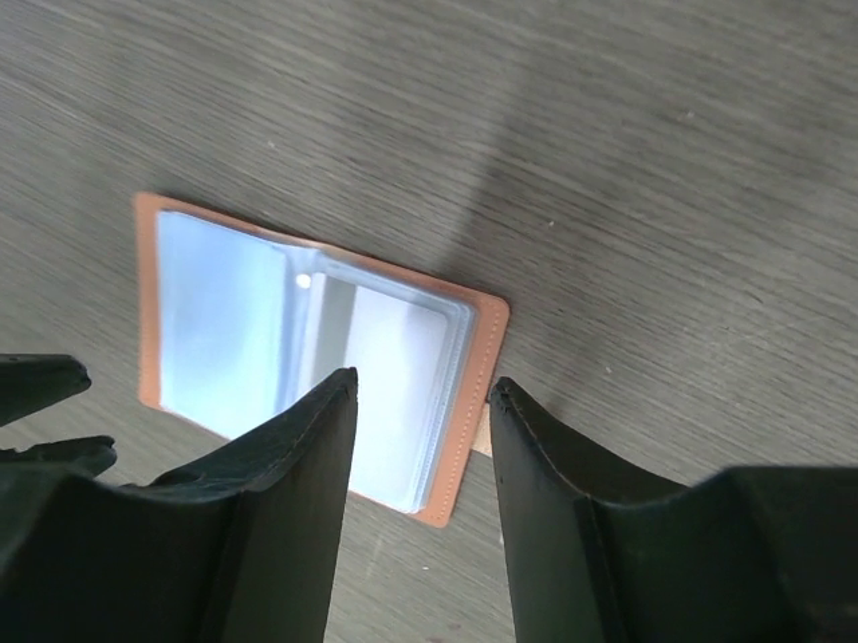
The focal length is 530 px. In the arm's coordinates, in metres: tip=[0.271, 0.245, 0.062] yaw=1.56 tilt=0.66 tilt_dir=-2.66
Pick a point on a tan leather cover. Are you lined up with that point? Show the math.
Tan leather cover: pixel (492, 311)
Spot straight below the gripper: (464, 338)
Offset right in the picture ≈ 0.009 m
Offset up in the picture ≈ 0.010 m
Picture right, in the arm's axes = (cos(yaw), sin(yaw)) = (cos(1.56), sin(1.56)) = (0.011, 1.000)
Picture up, in the arm's axes = (-sin(yaw), cos(yaw)) = (-1.000, 0.011)
Move = offset right × picture right + offset up × picture up = 0.009 × (0.011, 1.000) + 0.010 × (-1.000, 0.011) = (-0.010, 0.009) m
New position = tip + move = (0.271, 0.245) + (-0.010, 0.009) = (0.261, 0.254) m
Distance to move = √((-0.010)² + 0.009²) = 0.013 m
Lined up (within 0.02 m)? 0.013 < 0.02, so yes
